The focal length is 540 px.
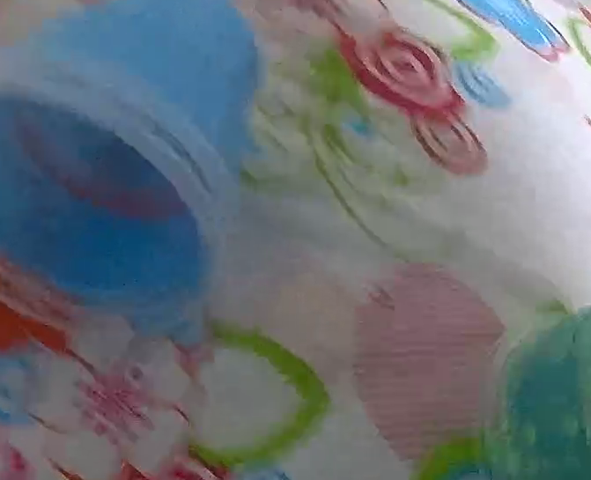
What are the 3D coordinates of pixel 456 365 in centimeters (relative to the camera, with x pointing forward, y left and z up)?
(14.9, -4.7, -3.3)

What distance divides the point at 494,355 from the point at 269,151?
0.091 m

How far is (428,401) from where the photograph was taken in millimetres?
141

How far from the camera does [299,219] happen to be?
6.28 inches

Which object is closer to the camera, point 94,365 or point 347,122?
point 94,365

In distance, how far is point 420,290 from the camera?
0.519 ft

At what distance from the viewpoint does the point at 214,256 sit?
146mm

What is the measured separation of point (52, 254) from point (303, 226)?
71 mm

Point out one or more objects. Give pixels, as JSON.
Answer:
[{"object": "blue cup", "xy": [88, 164]}]

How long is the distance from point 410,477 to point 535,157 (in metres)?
0.143

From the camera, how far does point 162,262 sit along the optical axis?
14.0cm

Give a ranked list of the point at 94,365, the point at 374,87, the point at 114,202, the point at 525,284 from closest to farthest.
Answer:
the point at 94,365 < the point at 114,202 < the point at 525,284 < the point at 374,87

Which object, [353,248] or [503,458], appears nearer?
[503,458]

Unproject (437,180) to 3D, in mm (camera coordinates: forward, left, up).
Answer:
(183, -49, 23)

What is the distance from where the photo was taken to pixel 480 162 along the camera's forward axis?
19.5cm

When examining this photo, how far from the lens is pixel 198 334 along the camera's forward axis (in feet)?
0.439

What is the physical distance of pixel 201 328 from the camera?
0.135 m

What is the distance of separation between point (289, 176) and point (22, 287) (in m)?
0.085
